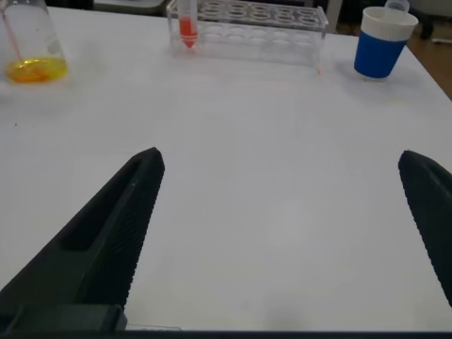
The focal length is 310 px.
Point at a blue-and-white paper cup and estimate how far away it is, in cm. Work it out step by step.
Location: (385, 36)
Endpoints: (376, 78), (389, 21)
Size in the image = sqrt((389 - 376)^2 + (78 - 21)^2) = 58 px
Real size: about 8.6 cm
Distance from the camera = focal length * real size / size in the image = 310 * 8.6 / 58 = 46.0 cm
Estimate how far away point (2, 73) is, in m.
0.418
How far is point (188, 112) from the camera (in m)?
0.390
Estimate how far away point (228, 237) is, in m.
0.264
